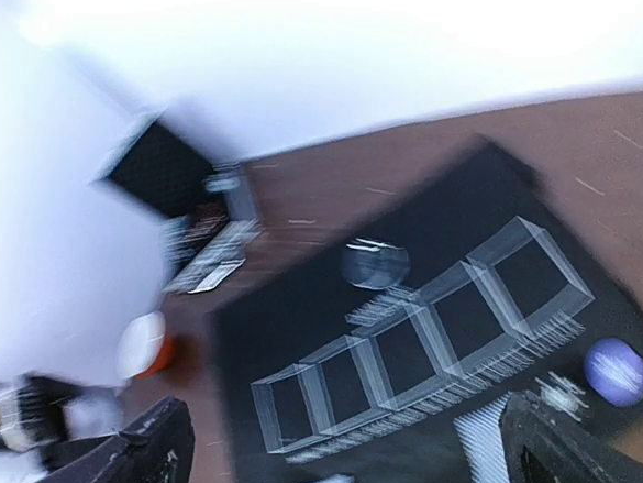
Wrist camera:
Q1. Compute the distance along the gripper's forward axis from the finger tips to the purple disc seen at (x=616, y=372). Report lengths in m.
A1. 0.11 m.

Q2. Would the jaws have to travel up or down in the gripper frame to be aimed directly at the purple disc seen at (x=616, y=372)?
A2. Down.

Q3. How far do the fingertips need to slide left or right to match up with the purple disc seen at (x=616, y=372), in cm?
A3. Right by 23 cm.

